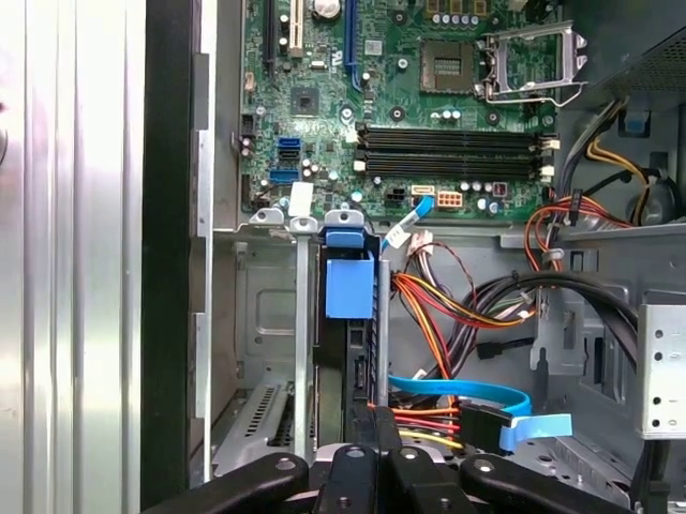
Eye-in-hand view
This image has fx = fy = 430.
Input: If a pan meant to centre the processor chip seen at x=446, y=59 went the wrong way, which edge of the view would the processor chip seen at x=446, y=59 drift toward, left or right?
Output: Right.
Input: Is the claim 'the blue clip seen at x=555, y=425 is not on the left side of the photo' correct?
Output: Yes.
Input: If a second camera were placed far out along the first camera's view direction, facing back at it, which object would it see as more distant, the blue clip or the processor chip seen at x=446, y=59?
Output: The blue clip.
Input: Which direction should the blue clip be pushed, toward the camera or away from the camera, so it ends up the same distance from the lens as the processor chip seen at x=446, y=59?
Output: Away from the camera.
